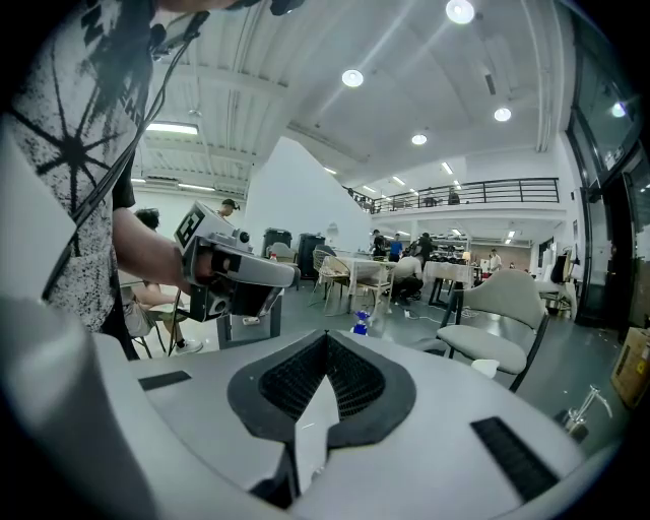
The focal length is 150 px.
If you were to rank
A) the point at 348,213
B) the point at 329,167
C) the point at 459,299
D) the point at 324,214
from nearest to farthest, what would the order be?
1. the point at 459,299
2. the point at 324,214
3. the point at 348,213
4. the point at 329,167

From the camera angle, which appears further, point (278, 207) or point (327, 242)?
point (327, 242)

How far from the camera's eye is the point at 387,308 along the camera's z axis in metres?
1.951

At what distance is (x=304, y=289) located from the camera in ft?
8.745

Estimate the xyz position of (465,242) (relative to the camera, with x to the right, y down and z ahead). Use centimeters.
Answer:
(453.9, -42.7, 404.1)

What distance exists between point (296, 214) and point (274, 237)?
0.925 m

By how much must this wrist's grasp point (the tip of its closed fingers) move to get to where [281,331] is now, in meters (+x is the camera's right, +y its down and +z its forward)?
(-0.418, 0.669, 1.236)

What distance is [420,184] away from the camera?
6.581m

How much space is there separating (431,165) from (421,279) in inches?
240.45

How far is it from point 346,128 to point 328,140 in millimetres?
1081

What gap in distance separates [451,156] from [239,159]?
276.68 inches

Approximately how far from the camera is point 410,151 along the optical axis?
5.241 metres

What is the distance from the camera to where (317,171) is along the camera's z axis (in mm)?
3962

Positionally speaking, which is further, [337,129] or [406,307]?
[337,129]

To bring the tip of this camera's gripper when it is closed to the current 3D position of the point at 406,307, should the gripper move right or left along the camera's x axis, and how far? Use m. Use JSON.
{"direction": "right", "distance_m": 1.216}

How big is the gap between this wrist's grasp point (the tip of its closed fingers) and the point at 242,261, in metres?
0.097

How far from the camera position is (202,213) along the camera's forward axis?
15.6 centimetres

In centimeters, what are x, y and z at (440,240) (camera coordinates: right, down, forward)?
(407.1, -54.2, 481.1)

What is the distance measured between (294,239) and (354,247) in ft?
7.795

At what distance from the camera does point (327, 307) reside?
201.5cm

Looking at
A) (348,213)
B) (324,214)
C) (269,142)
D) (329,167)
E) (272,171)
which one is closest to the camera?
(269,142)

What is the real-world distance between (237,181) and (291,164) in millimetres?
1952

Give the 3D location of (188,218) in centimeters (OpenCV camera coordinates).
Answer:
(-18.3, -4.8, 16.1)

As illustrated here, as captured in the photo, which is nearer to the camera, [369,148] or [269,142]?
[269,142]

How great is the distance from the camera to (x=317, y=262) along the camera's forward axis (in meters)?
2.245

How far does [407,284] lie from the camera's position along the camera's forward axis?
222.0 centimetres

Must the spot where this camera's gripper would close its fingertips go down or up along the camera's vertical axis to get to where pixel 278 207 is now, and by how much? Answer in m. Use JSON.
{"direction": "up", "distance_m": 1.090}
